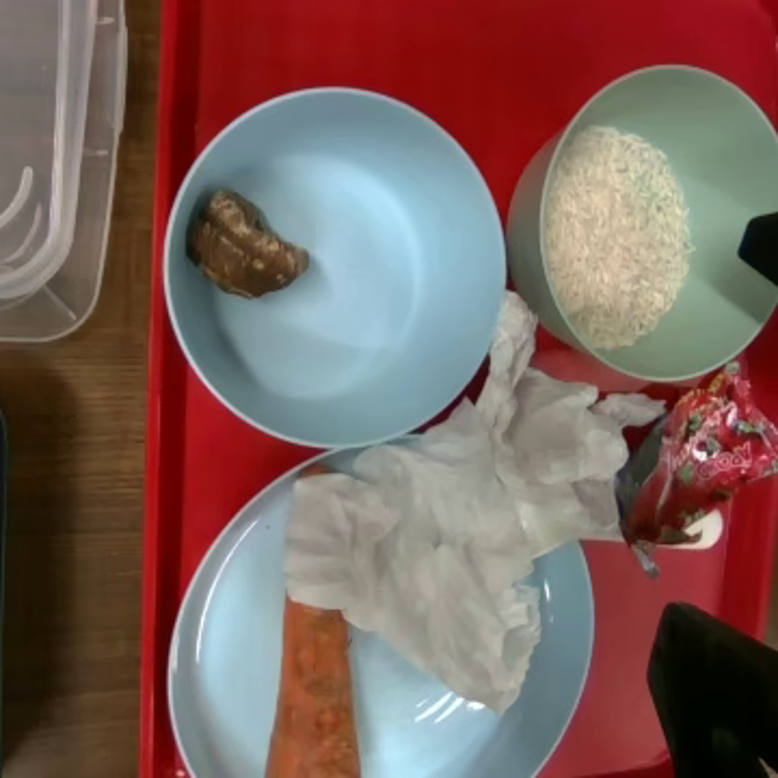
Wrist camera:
**Question:** need to line the fingers up with the red wrapper, which way, left or right? Reply in plain English.
**Answer:** For alignment with the red wrapper, the direction of travel is right.

**Question:** need to line the fingers up with the pale green bowl seen at (668, 104), which way, left or right? Reply in plain English.
**Answer:** For alignment with the pale green bowl seen at (668, 104), the direction of travel is right.

**Question:** need to line the fingers up with the small blue bowl seen at (342, 357), which way, left or right? Reply in plain English.
**Answer:** For alignment with the small blue bowl seen at (342, 357), the direction of travel is right.

**Question:** How far to go forward till I'm level with the pale green bowl seen at (668, 104)? Report lengths in inches. Reply in plain English.
**Answer:** Depth-wise, along the approach, the pale green bowl seen at (668, 104) lies in front of the fingers by 9.3 in.

